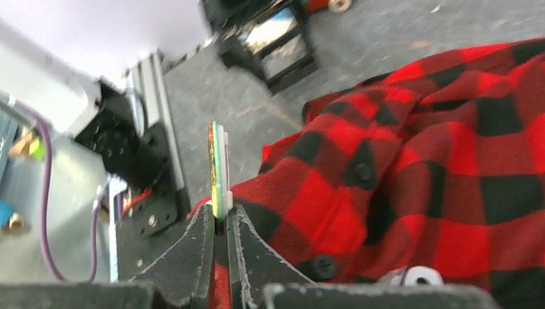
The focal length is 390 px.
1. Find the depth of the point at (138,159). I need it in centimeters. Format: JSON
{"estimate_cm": 48.4}
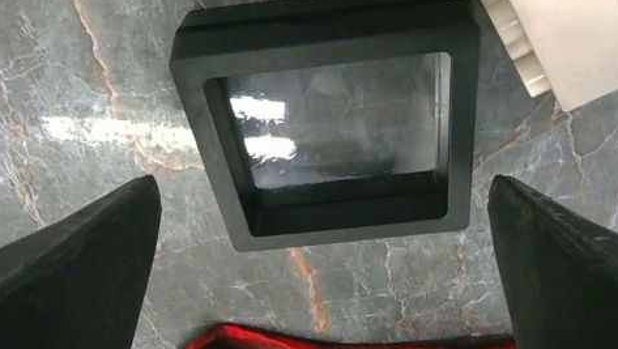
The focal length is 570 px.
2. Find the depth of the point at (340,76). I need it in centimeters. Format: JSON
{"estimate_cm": 15.2}
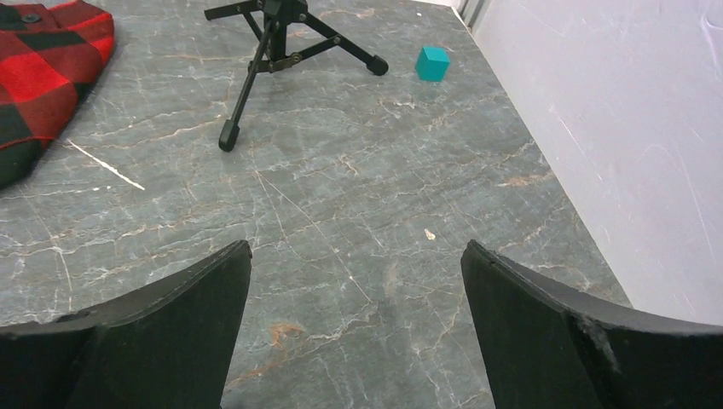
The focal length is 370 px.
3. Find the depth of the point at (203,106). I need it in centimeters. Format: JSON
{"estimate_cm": 30.0}
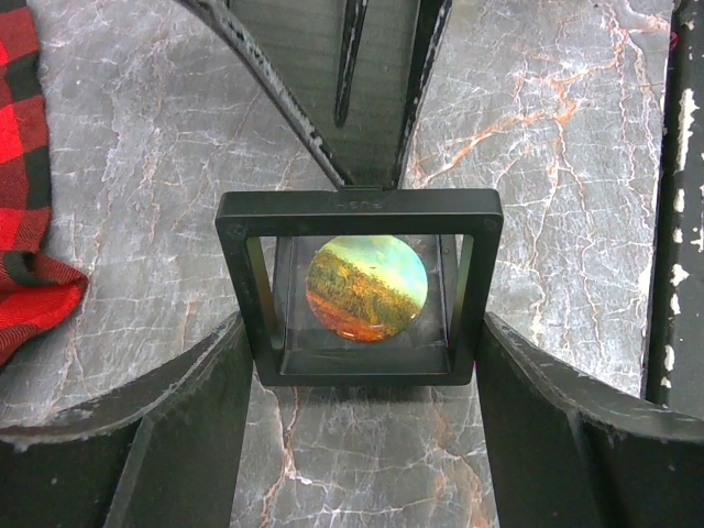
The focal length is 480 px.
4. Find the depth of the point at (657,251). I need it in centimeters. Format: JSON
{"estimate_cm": 17.8}
